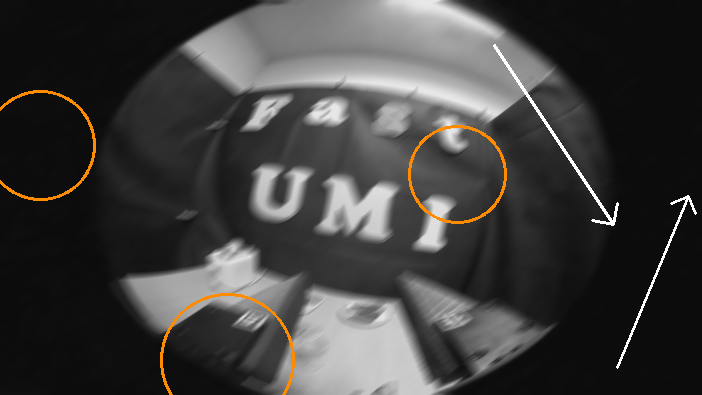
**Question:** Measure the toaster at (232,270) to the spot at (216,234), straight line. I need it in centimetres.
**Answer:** 54.3

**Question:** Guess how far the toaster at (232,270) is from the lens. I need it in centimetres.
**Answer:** 50.7

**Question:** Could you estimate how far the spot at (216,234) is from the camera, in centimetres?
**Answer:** 85.6

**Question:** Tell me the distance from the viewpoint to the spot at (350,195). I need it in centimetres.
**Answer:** 83.0

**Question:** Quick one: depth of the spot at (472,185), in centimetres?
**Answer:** 81.5

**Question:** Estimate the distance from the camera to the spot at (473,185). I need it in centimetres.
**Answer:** 81.4

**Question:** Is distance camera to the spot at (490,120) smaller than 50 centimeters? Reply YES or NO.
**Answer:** NO

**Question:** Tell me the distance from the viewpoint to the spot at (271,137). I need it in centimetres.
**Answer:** 90.4

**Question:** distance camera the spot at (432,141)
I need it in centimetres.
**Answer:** 85.7

